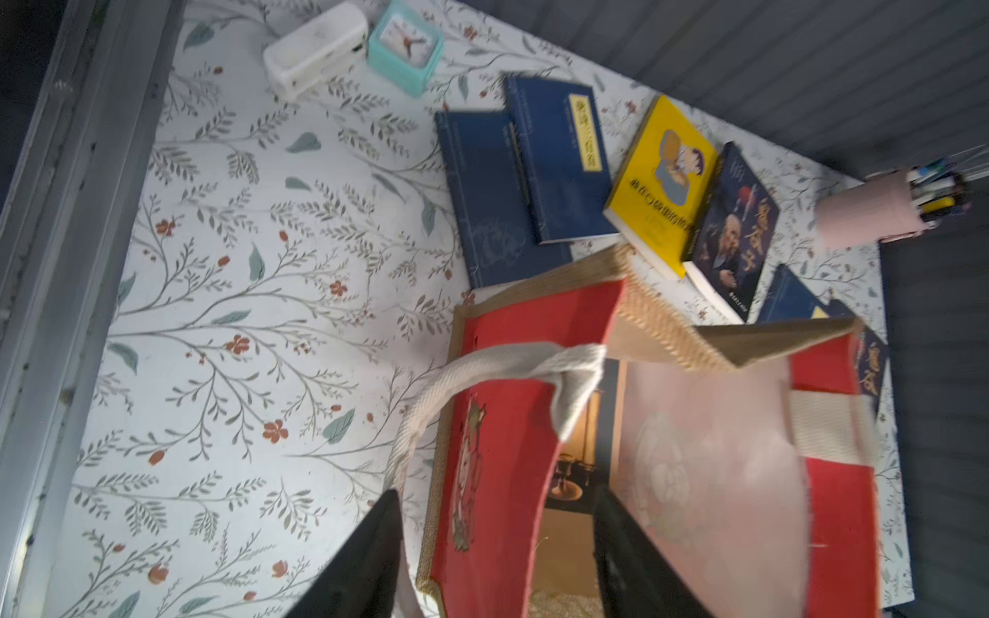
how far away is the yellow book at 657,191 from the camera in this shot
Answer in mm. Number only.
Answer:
463
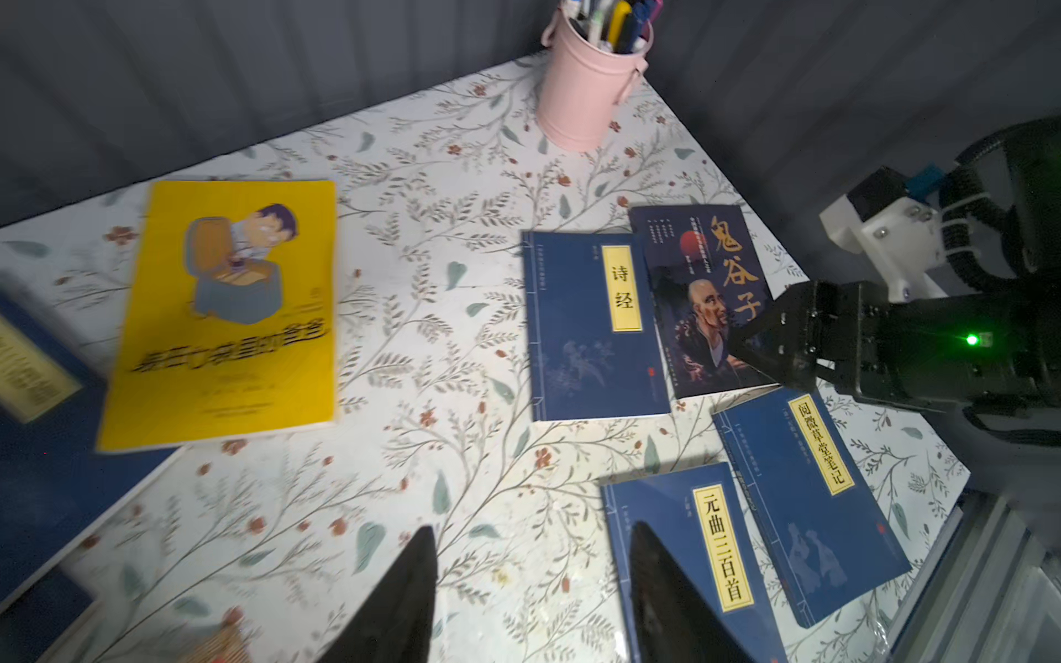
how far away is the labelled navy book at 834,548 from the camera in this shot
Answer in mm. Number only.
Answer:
354
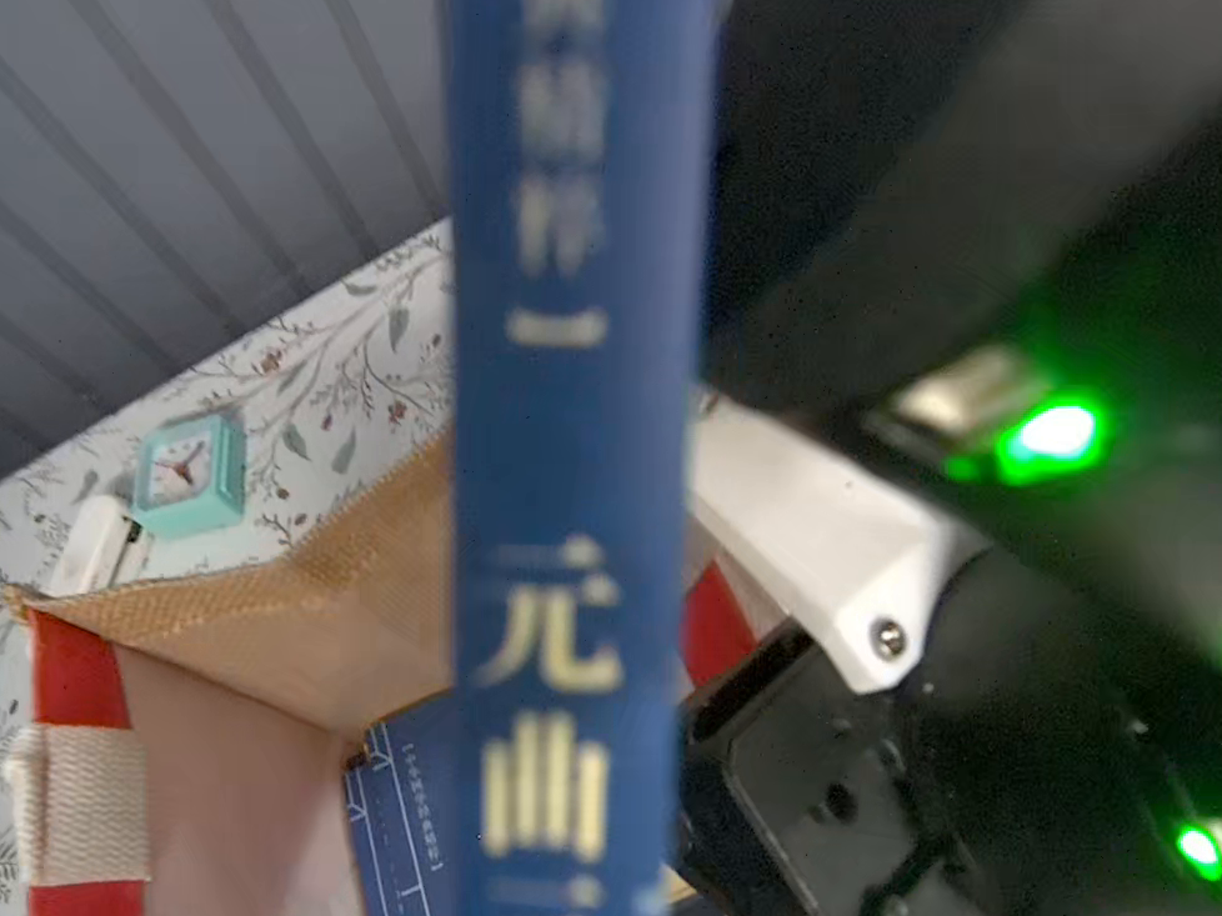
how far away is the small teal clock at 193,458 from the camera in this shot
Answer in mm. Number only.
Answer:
533
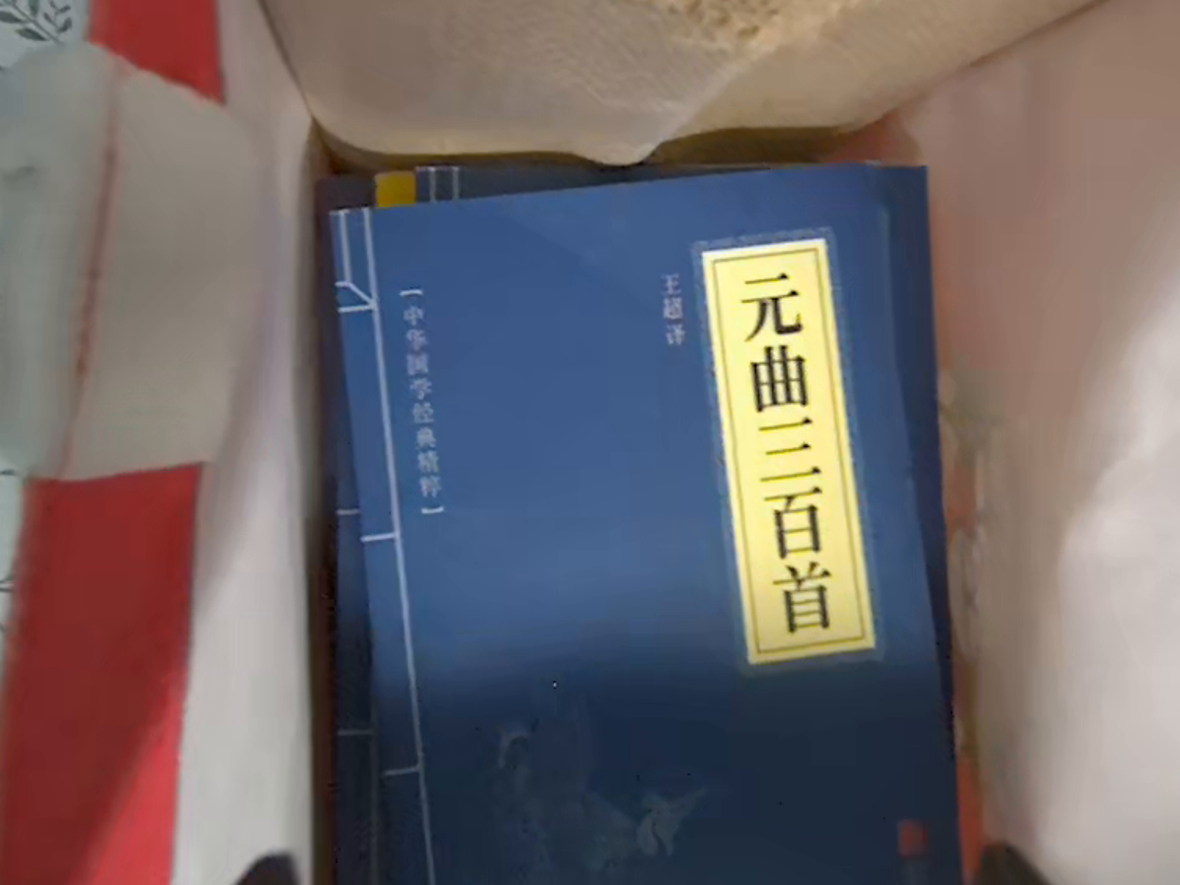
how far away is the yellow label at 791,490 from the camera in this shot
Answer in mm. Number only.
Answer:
243
